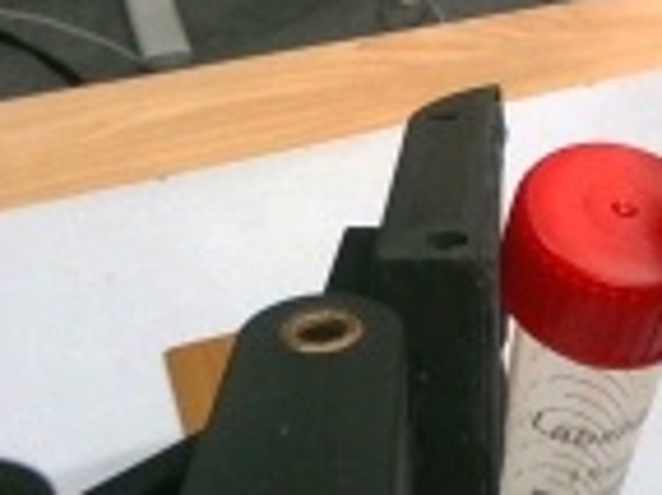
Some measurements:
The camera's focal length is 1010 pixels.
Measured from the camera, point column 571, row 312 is 8.3 cm away.
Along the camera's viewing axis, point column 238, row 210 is 40.4 cm out.
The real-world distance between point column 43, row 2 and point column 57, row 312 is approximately 140.6 cm.
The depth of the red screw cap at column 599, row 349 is 8.5 cm.
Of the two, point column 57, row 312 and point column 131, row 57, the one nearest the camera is point column 57, row 312.
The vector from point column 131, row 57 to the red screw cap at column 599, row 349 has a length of 153.5 cm.
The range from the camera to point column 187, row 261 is 38.5 cm.
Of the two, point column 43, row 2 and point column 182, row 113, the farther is point column 43, row 2.
